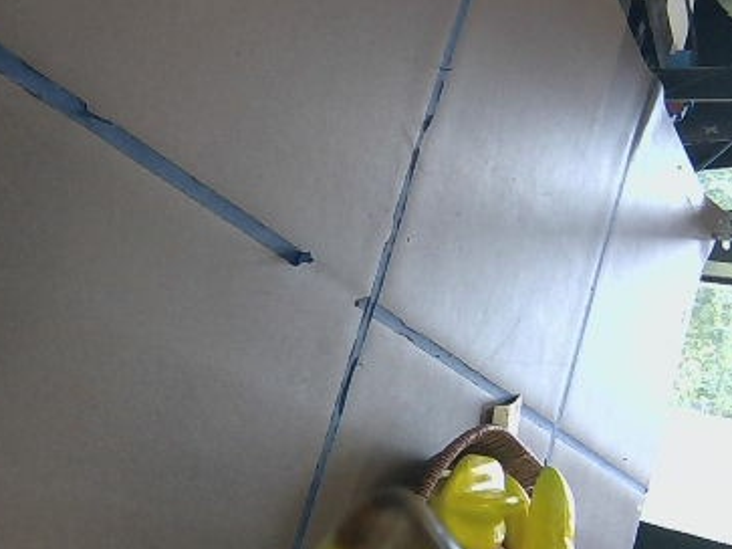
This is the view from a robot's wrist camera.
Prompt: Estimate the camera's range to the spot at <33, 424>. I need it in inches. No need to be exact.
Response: about 16 in

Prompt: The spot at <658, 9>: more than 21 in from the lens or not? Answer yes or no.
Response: yes

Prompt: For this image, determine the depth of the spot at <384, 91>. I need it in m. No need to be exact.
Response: about 0.60 m

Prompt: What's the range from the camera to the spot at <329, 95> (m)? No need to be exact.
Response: about 0.55 m

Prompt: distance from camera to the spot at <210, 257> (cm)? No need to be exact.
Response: about 48 cm

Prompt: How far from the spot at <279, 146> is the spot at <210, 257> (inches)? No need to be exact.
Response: about 3 in

